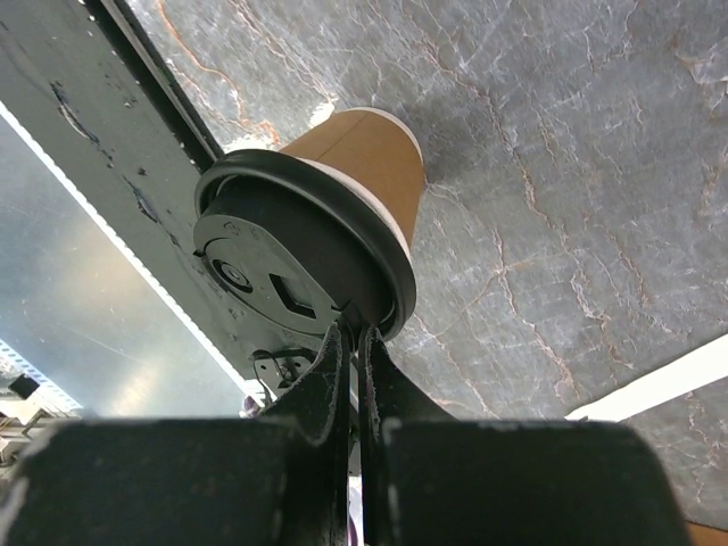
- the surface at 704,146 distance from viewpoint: 20 centimetres
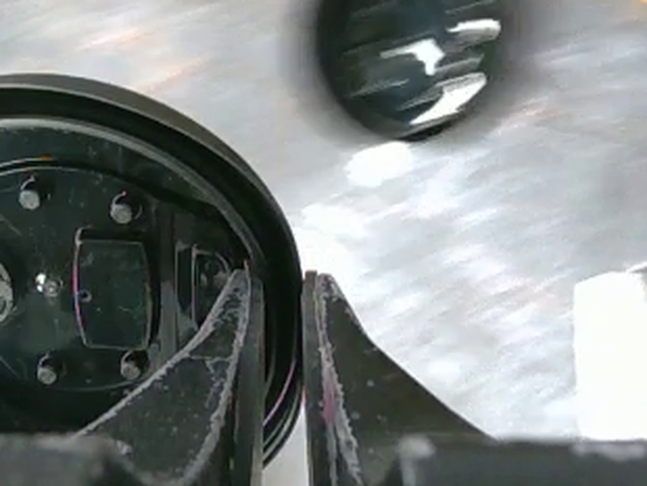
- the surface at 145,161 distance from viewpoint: 14 centimetres
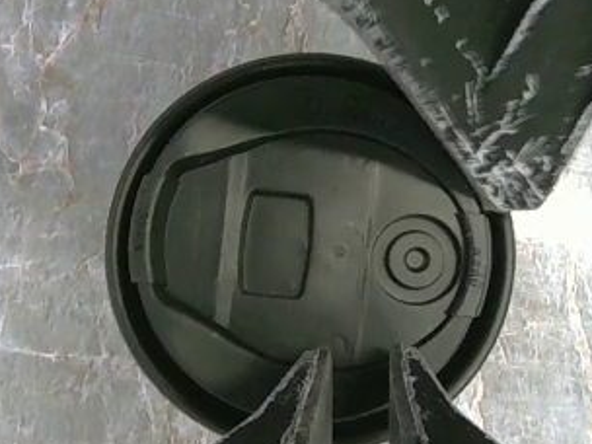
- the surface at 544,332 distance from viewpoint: 25 centimetres
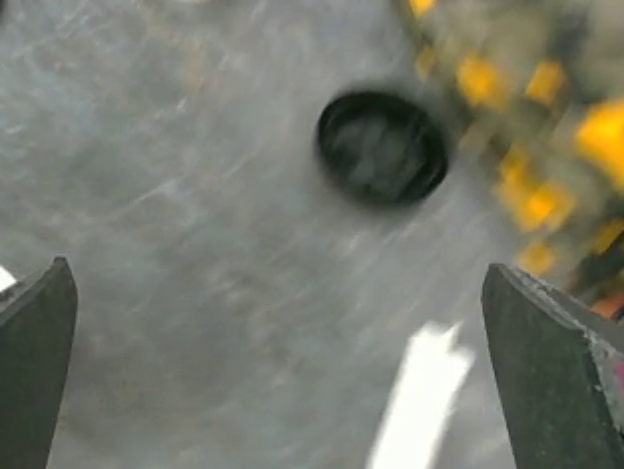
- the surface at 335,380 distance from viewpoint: 47 centimetres
